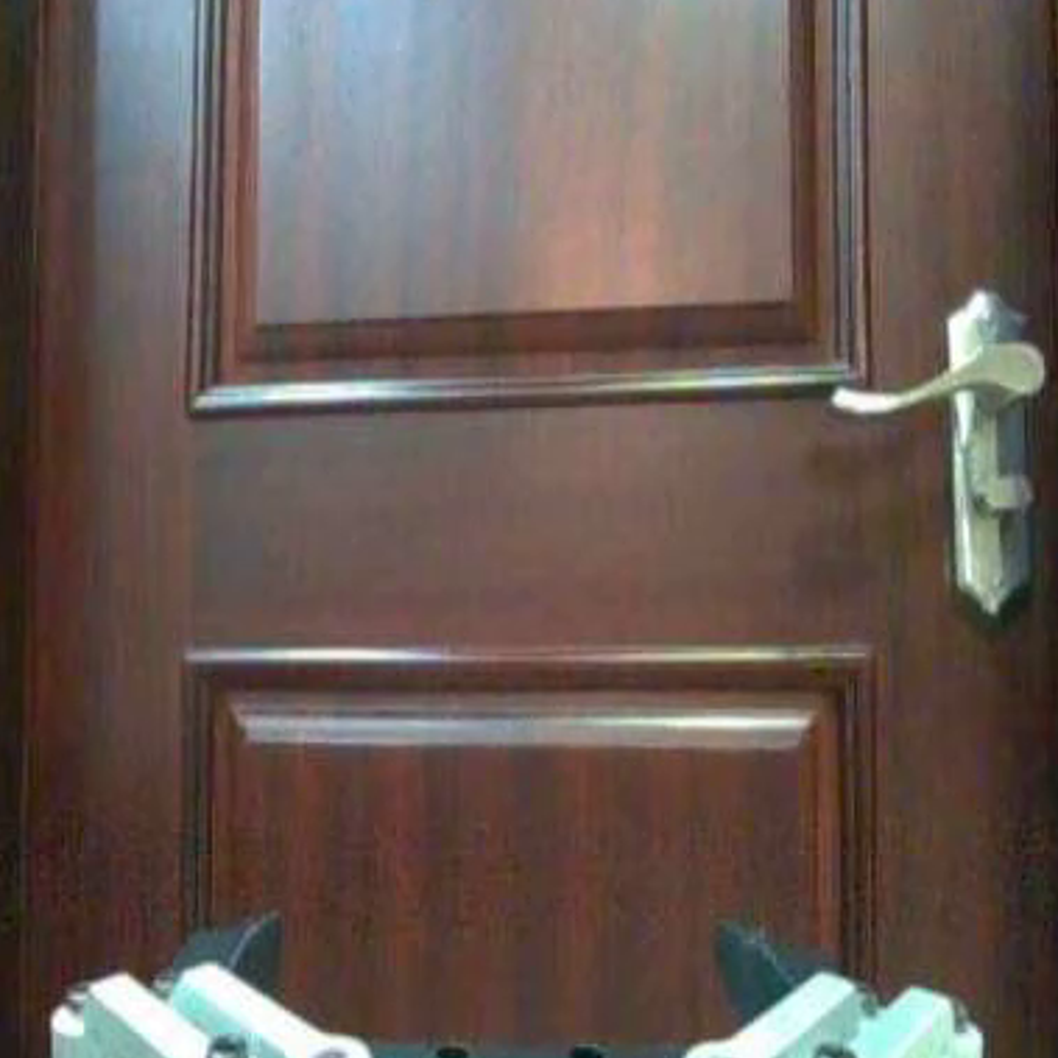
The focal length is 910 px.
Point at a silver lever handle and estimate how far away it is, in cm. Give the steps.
Position in the image: (1009, 367)
Endpoints: (839, 408), (1043, 363)
Size in the image = √((1043 - 839)² + (408 - 363)²) = 209 px
Actual size ≈ 11.6 cm
Distance = focal length × actual size / size in the image = 910 × 11.6 / 209 = 50.5 cm
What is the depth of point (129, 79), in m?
0.646
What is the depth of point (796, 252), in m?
0.585
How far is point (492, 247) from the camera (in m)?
0.610
